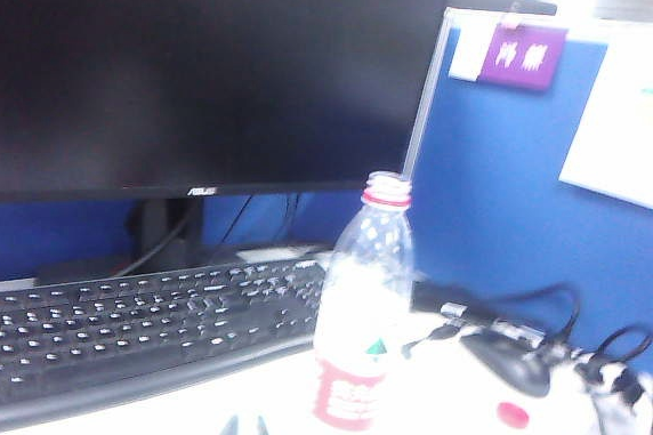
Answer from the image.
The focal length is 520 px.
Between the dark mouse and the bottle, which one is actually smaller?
dark mouse

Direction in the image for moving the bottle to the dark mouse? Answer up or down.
down

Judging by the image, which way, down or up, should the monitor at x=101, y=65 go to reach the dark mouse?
down

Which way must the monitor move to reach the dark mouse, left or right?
right

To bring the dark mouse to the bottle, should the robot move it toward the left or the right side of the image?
left

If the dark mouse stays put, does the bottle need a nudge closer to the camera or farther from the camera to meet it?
farther

